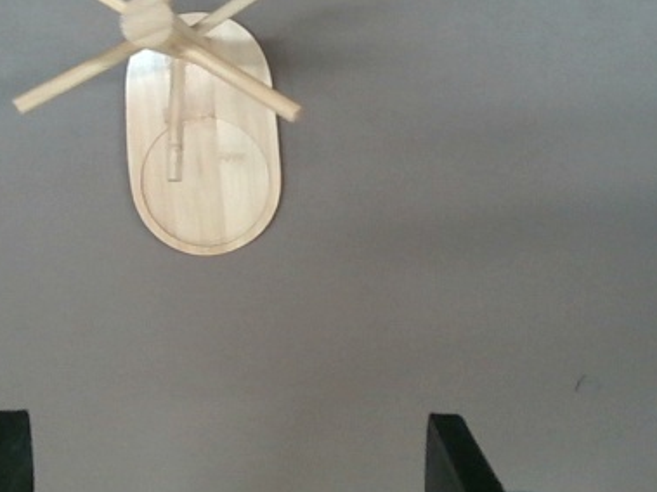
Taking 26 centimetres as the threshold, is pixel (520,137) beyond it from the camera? Yes
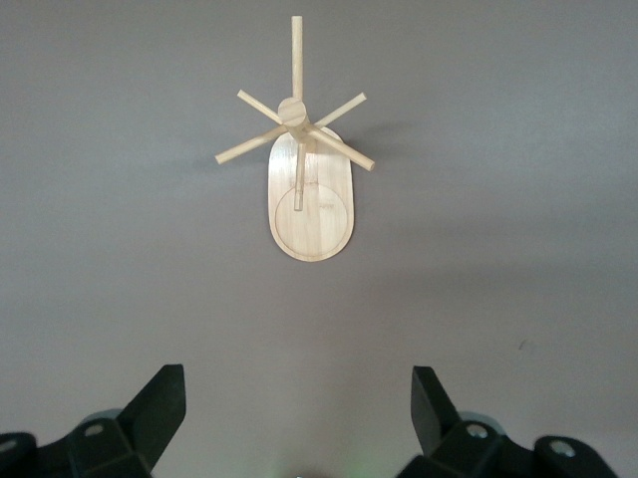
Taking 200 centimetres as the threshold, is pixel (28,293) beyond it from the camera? No
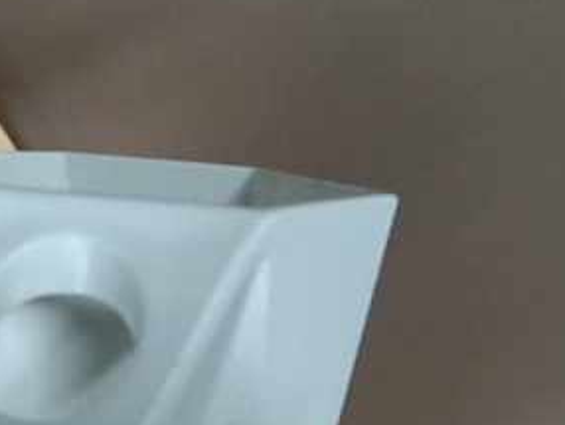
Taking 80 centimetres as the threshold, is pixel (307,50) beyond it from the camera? No
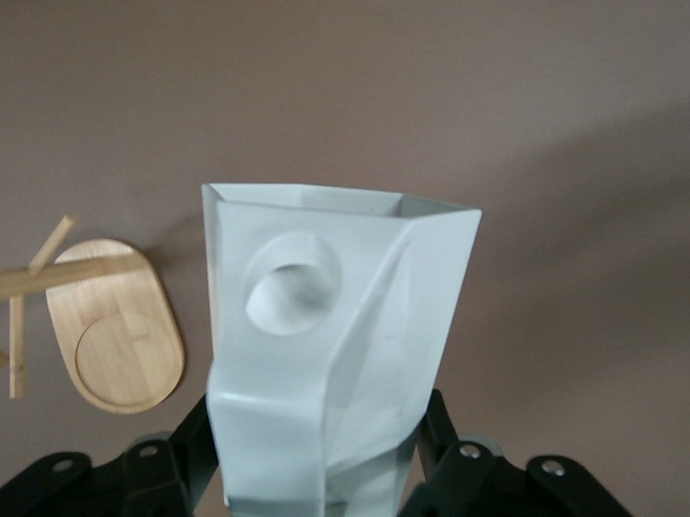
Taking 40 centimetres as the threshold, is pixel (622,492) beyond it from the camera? Yes
